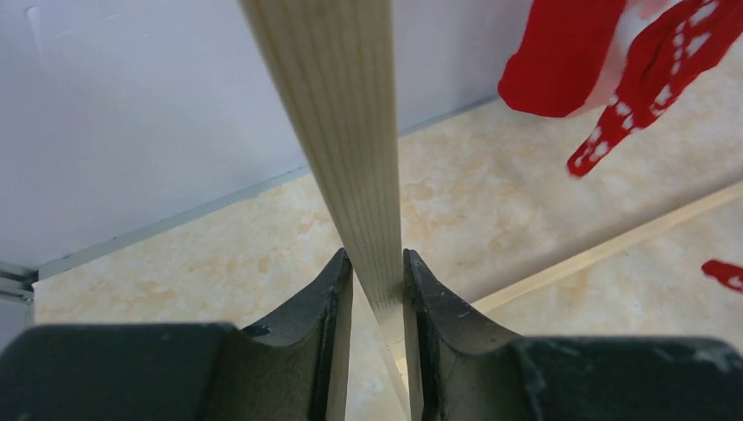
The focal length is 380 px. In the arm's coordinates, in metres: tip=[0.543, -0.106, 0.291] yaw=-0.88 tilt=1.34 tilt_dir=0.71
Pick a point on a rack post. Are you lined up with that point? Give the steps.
Rack post: pixel (342, 132)
Going straight down, the gripper lands at: (399, 346)
Offset right in the picture ≈ 0.002 m
Offset up in the picture ≈ -0.009 m (measured in the arm's xy plane; from this camera angle, the point appears above the landing spot)
Picture right, in the arm's axes = (cos(yaw), sin(yaw)) = (cos(-0.88), sin(-0.88)) = (0.637, -0.771)
Picture up, in the arm's axes = (-sin(yaw), cos(yaw)) = (0.771, 0.637)
Move = offset right · picture right + offset up · picture up = 0.002 · (0.637, -0.771) + (-0.009) · (0.771, 0.637) = (-0.006, -0.007) m
New position = tip + move = (0.543, -0.106) + (-0.006, -0.007) = (0.537, -0.113) m
Length of the move = √((-0.006)² + (-0.007)²) = 0.009 m
Lined up (within 0.02 m)? 0.009 < 0.02, so yes
